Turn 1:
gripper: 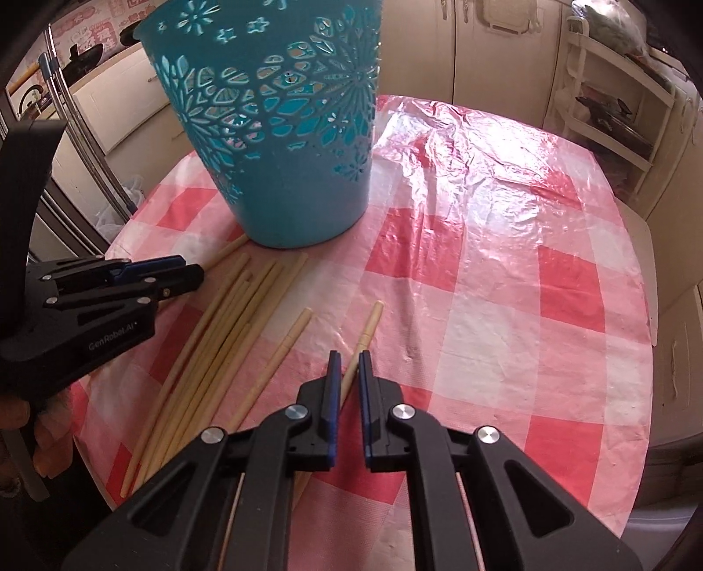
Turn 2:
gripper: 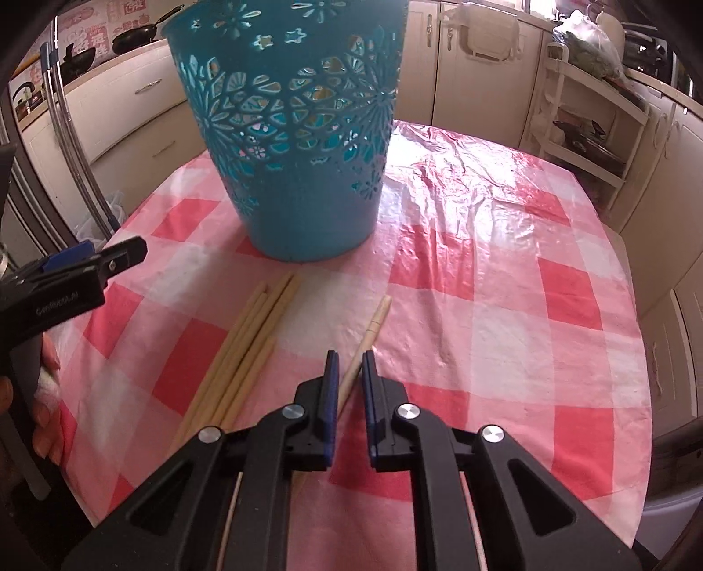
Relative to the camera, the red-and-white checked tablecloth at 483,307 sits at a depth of 14.5 centimetres.
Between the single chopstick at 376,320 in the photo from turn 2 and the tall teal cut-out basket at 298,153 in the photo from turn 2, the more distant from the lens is the single chopstick.
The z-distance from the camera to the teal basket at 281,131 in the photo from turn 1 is 9.8 centimetres.
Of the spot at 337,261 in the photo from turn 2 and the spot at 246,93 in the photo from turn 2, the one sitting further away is the spot at 337,261 in the photo from turn 2.
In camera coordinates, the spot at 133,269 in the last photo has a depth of 17.3 centimetres.
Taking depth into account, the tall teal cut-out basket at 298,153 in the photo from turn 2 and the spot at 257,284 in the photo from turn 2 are 8.6 centimetres apart.
